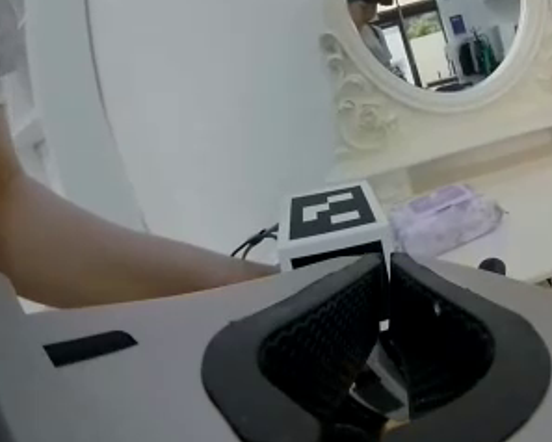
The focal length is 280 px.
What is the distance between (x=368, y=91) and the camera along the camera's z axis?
1.879ft

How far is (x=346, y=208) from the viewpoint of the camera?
6.80 inches

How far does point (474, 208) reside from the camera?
1.077 ft

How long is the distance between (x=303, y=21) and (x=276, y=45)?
97mm

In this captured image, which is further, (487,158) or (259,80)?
(259,80)

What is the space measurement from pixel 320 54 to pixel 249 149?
0.33m

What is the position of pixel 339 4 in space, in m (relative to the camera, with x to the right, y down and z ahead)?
(0.114, -0.484, 0.502)

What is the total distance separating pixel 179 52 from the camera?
762 millimetres

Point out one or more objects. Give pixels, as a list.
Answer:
- oval mirror (428,21)

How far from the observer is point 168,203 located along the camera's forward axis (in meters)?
1.01

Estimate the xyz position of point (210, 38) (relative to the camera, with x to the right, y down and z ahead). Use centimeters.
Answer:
(-21.4, -48.2, 69.9)

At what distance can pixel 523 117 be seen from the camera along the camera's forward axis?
0.43m

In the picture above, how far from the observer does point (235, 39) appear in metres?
0.67

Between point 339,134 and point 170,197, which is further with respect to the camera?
point 170,197

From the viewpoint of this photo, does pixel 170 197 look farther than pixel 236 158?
Yes

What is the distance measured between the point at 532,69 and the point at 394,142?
385 millimetres

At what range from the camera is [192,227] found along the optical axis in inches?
39.65

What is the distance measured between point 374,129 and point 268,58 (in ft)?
1.09
